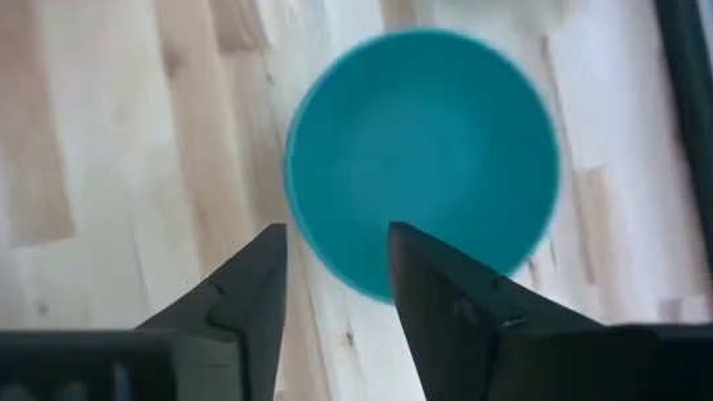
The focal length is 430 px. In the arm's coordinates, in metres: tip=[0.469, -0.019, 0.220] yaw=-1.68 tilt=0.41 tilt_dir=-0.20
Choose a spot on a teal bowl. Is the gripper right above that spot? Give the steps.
Teal bowl: pixel (423, 145)
Spot straight below the gripper: (297, 203)
Offset right in the image ≈ 0.080 m
Offset up in the image ≈ 0.040 m
Image right, in the arm's axes = (cos(yaw), sin(yaw)) = (cos(-1.68), sin(-1.68)) = (-0.109, -0.994)
Image up, in the arm's axes = (-sin(yaw), cos(yaw)) = (0.994, -0.109)
Move = offset right * image right + offset up * image up = 0.080 * (-0.109, -0.994) + 0.040 * (0.994, -0.109) = (0.031, -0.084) m
Target = tip + move = (0.469, -0.019) + (0.031, -0.084) = (0.500, -0.103) m
Length of the move = sqrt(0.031^2 + (-0.084)^2) = 0.090 m
Lined up (within 0.02 m)? 0.090 >= 0.02, so no
